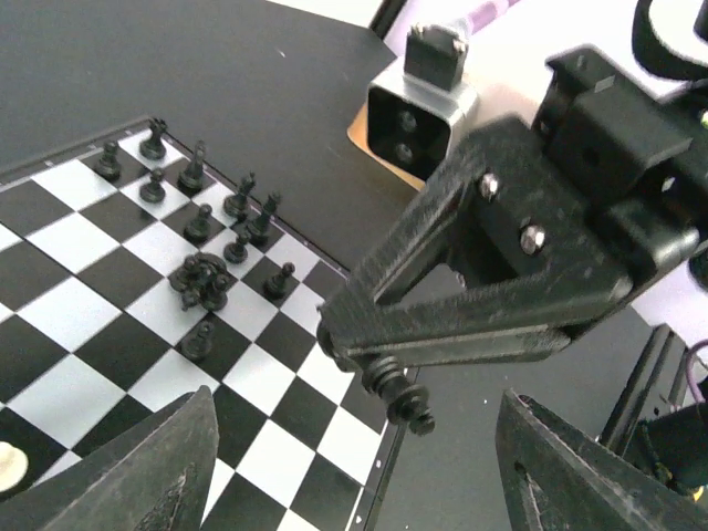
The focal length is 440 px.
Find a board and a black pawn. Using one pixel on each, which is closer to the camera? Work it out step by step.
Board: at (94, 325), depth ~ 21.2 cm
Black pawn: at (106, 166), depth ~ 26.9 cm
Depths: 21.2 < 26.9
Answer: board
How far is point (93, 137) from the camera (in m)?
0.286
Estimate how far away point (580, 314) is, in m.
0.116
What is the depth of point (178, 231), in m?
0.274
